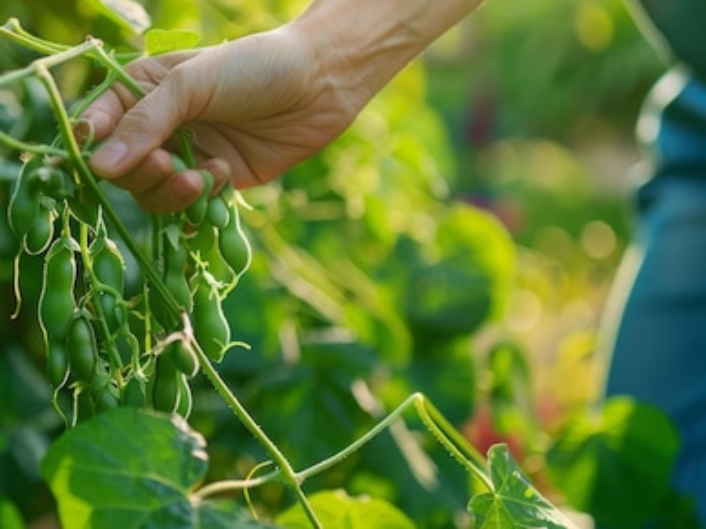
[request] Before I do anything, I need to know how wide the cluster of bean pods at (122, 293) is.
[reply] around 0.14 metres
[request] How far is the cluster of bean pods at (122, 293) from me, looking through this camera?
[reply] around 1.24 metres
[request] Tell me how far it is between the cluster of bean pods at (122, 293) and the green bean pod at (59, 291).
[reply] around 0.06 metres
